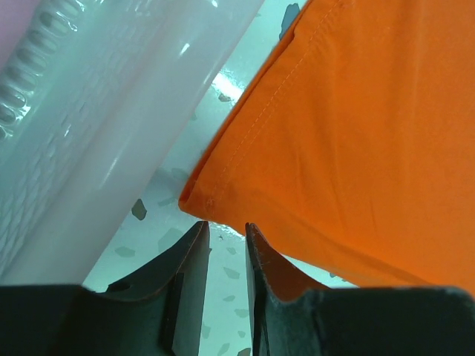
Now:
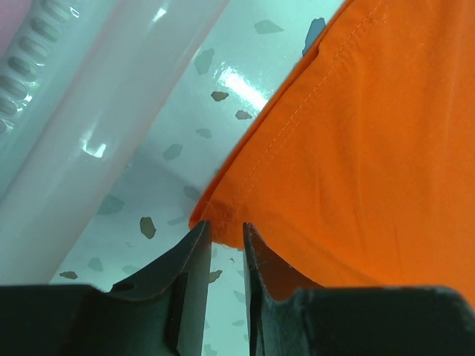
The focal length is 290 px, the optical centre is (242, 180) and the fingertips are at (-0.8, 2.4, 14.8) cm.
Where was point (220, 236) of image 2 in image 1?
[209, 213]
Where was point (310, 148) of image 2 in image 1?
[290, 127]
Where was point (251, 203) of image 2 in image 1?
[236, 181]
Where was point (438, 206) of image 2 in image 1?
[409, 179]
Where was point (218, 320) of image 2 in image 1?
[210, 297]
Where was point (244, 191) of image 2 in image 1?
[230, 170]
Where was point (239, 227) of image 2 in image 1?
[226, 205]
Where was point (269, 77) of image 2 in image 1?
[248, 60]
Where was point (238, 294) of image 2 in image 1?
[228, 270]
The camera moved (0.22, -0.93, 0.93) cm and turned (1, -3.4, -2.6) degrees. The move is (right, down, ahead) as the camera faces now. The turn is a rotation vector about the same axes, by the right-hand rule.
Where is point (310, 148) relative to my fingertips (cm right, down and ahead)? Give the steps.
In image 1: (290, 127)
Lens distortion: small
With the camera's turn undone = (290, 127) rotated by (-1, 3.4, 2.6) degrees = (310, 134)
Disparity in y = 134 - 148 = -14 px
Pixels from centre = 134 - 180 = -46 px
Depth = (focal length × move down - pixels from centre × move ahead) / disparity = (290 × (-0.93) - (-46) × 0.93) / (-14) = (-269.7 - (-42.78)) / (-14) = -226.92 / (-14) = 16.2 cm
Right of the camera = (x - centre x) × depth / focal length = (310 - 242) × 16.2 / 290 = 3.8 cm
Down from the camera = (y - centre y) × depth / focal length = (148 - 180) × 16.2 / 290 = -1.8 cm
Offset = (right, down, depth) - fingertips = (3.8, -1.8, 16.2) - (-0.8, 2.4, 14.8) = (4.6, -4.2, 1.4) cm
Between the fingers? no
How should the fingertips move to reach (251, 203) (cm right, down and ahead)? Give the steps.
In image 1: (236, 181)
Lens distortion: small
With the camera's turn undone = (236, 181) rotated by (-1, 3.4, 2.6) degrees = (253, 186)
Disparity in y = 186 - 203 = -17 px
Pixels from centre = 186 - 180 = 6 px
Depth = (focal length × move down - pixels from centre × move ahead) / disparity = (290 × (-0.93) - 6 × 0.93) / (-17) = (-269.7 - 5.58) / (-17) = -275.28 / (-17) = 16.2 cm
Right of the camera = (x - centre x) × depth / focal length = (251 - 242) × 16.2 / 290 = 0.5 cm
Down from the camera = (y - centre y) × depth / focal length = (203 - 180) × 16.2 / 290 = 1.3 cm
Offset = (right, down, depth) - fingertips = (0.5, 1.3, 16.2) - (-0.8, 2.4, 14.8) = (1.3, -1.1, 1.4) cm
Between the fingers? no
